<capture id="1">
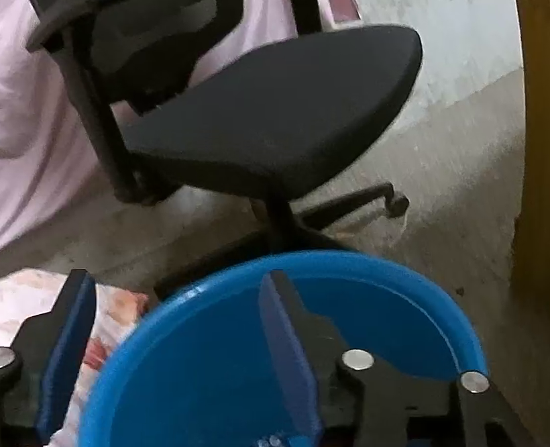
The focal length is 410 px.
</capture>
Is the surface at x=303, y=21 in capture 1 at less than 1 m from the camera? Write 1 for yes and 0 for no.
1
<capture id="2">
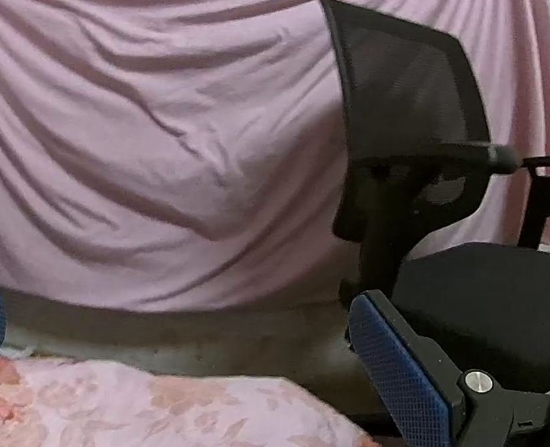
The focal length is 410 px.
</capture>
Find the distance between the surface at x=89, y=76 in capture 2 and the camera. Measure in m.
0.947 m
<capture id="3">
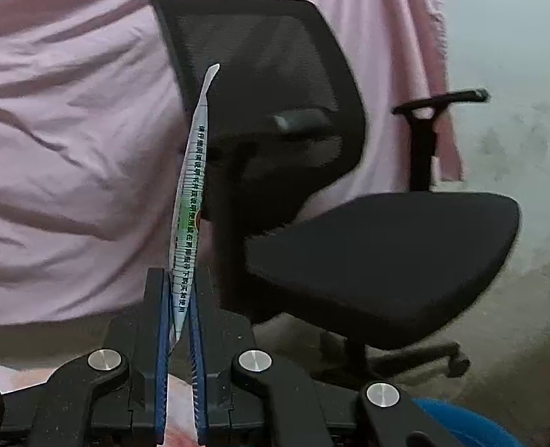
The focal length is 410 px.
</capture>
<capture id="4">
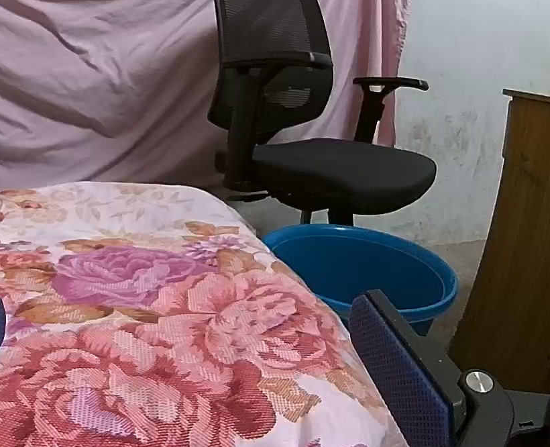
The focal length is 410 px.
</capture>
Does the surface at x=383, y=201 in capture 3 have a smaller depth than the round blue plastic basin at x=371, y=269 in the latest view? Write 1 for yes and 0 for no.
0
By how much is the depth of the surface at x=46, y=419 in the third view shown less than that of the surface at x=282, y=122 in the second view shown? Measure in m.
0.922 m
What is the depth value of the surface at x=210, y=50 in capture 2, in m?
0.951 m
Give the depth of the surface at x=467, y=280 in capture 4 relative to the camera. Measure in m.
1.587 m
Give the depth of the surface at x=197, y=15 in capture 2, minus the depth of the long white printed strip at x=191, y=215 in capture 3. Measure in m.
0.828 m
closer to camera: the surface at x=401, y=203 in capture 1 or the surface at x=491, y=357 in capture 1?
The surface at x=491, y=357 in capture 1
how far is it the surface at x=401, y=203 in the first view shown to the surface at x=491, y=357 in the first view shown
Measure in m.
0.488 m
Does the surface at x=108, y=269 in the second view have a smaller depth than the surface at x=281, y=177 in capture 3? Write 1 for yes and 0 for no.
0
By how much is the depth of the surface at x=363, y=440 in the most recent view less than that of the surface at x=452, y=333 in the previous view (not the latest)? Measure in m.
0.985 m
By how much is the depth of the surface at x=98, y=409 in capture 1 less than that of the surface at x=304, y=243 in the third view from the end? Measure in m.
0.782 m
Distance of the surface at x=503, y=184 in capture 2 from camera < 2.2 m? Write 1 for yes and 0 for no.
1
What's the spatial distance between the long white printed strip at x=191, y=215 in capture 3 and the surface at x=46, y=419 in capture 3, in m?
0.066 m
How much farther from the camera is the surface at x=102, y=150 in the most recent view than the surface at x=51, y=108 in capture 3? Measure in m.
0.249 m
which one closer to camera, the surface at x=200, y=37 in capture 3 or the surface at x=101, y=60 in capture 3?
The surface at x=200, y=37 in capture 3
